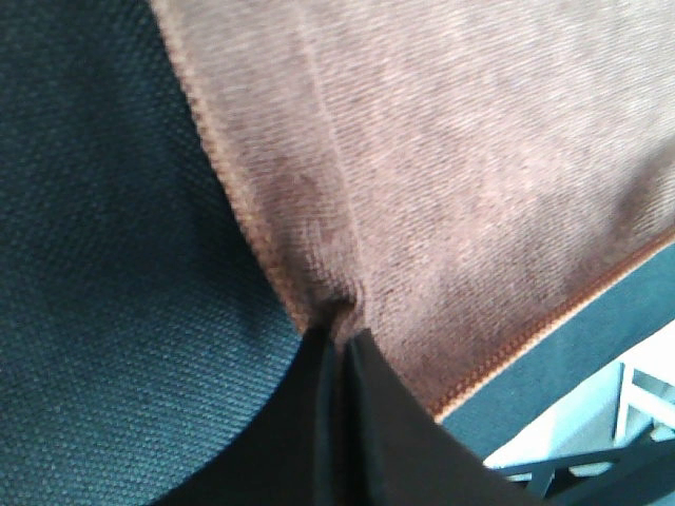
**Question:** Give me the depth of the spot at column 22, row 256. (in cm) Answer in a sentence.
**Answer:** From where the picture was taken, the spot at column 22, row 256 is about 9.9 cm away.

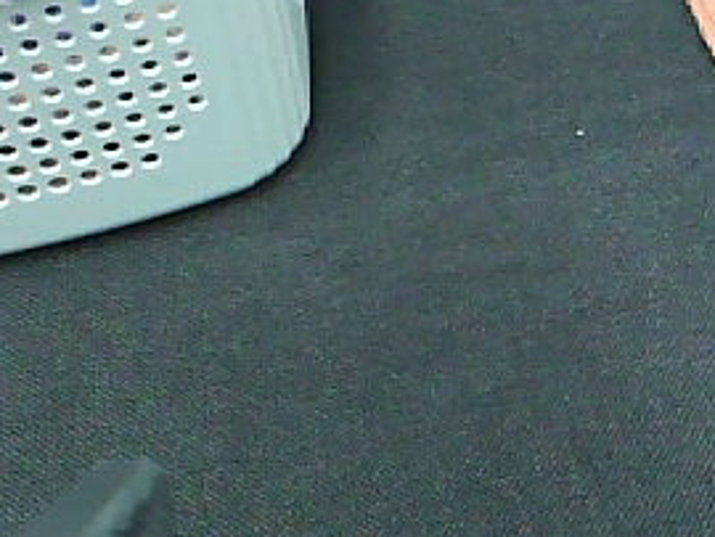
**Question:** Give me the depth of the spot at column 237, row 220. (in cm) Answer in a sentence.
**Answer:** From where the picture was taken, the spot at column 237, row 220 is about 47.0 cm away.

